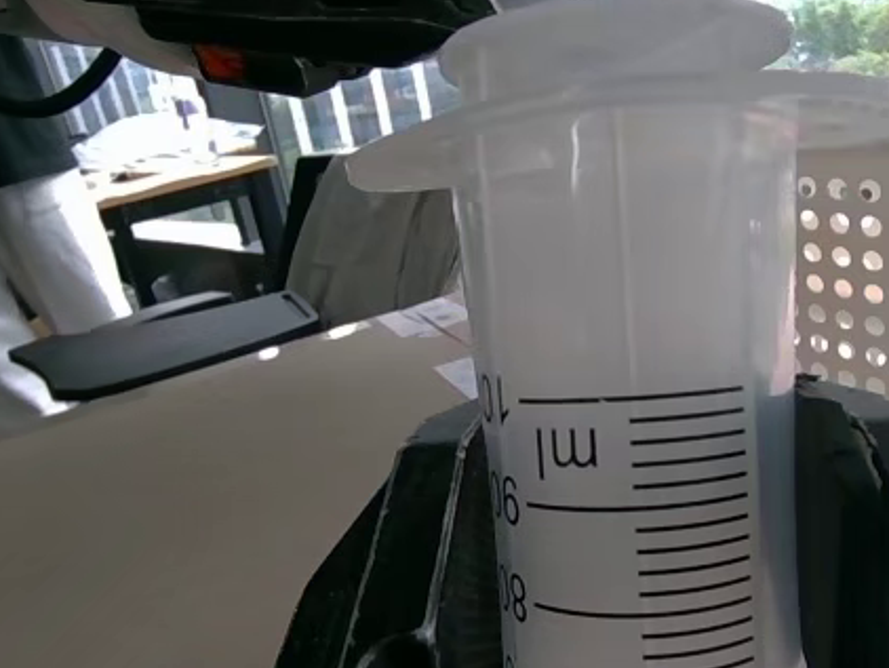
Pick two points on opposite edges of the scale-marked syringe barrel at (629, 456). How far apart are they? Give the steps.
Physical size ≈ 3.0 cm
Edge pixels: (492, 459), (789, 454)
Apparent size = sqrt((789 - 492)^2 + (459 - 454)^2) = 297 px
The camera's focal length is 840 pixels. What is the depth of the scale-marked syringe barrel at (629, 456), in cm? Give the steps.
Distance from the camera = focal length * physical size / apparent size = 840 * 3.0 / 297 = 8.5 cm
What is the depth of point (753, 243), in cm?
8.0
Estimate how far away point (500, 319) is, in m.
0.08
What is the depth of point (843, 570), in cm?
7.5
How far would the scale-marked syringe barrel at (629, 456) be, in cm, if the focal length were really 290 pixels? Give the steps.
Distance from the camera = focal length * physical size / apparent size = 290 * 3.0 / 297 = 2.9 cm
